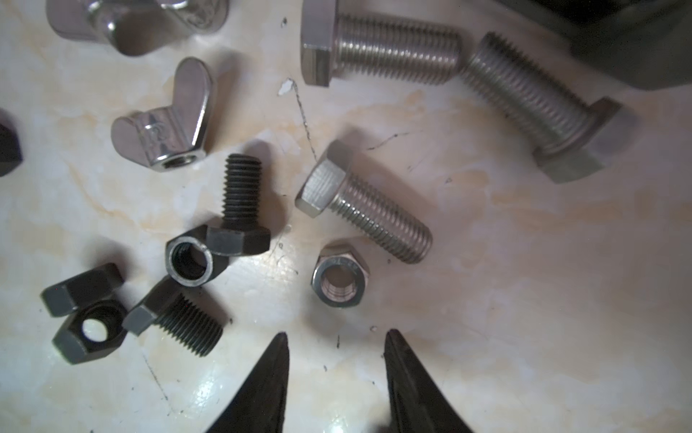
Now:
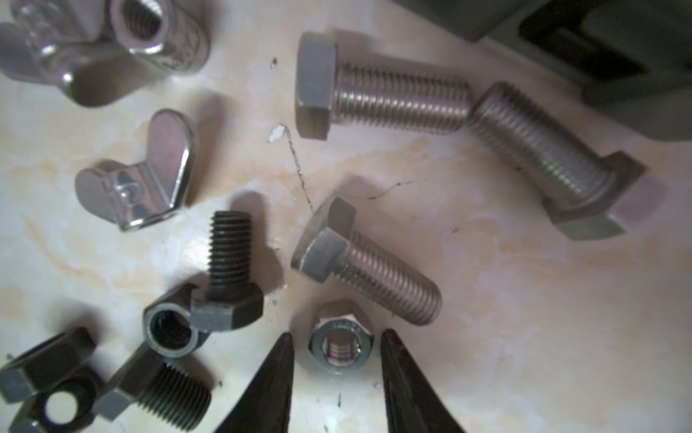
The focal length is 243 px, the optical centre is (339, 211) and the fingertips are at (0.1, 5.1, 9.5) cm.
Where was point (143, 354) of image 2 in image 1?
[164, 281]
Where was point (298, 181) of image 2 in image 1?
[304, 132]
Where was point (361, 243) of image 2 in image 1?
[358, 183]
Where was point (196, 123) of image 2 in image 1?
[215, 75]
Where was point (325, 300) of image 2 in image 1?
[325, 243]
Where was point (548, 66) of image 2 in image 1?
[537, 20]
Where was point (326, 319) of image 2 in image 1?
[325, 258]
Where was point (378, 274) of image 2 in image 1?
[372, 211]
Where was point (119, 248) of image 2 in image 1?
[146, 191]
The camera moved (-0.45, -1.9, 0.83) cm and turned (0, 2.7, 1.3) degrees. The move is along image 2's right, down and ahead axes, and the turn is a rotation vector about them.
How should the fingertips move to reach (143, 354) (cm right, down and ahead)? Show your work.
Same point in image 1: (164, 281)
Lens distortion: small
Without the rotation = (164, 281) rotated by (0, -2.7, -1.3) degrees = (148, 288)
Shift in y = 288 − 354 = -66 px
Pixels from centre = 288 − 211 = 77 px
Depth = (focal length × move down − pixels from centre × move ahead) / shift = (243 × (-1.9) − 77 × 0.83) / (-66) = (-461.7 − 63.91) / (-66) = -525.61 / (-66) = 8.0 cm
Right of the camera ≈ -6.4 cm
Down from the camera ≈ 4.4 cm
From the fingertips = (right, down, depth) − fingertips = (-6.4, 4.4, 8.0) − (0.1, 5.1, 9.5) = (-6.5, -0.7, -1.5) cm
Between the fingers? no
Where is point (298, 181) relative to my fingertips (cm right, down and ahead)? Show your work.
Same point in image 1: (304, 132)
Lens distortion: small
Without the rotation = (304, 132) rotated by (0, -2.7, -1.3) degrees = (290, 132)
Shift in y = 132 − 181 = -49 px
Pixels from centre = 132 − 211 = -79 px
Depth = (focal length × move down − pixels from centre × move ahead) / shift = (243 × (-1.9) − (-79) × 0.83) / (-49) = (-461.7 − (-65.57)) / (-49) = -396.13 / (-49) = 8.1 cm
Right of the camera = (x − centre x) × depth / focal length = (298 − 339) × 8.1 / 243 = -1.4 cm
Down from the camera = (y − centre y) × depth / focal length = (181 − 211) × 8.1 / 243 = -1.0 cm
From the fingertips = (right, down, depth) − fingertips = (-1.4, -1.0, 8.1) − (0.1, 5.1, 9.5) = (-1.5, -6.1, -1.4) cm
Between the fingers? no
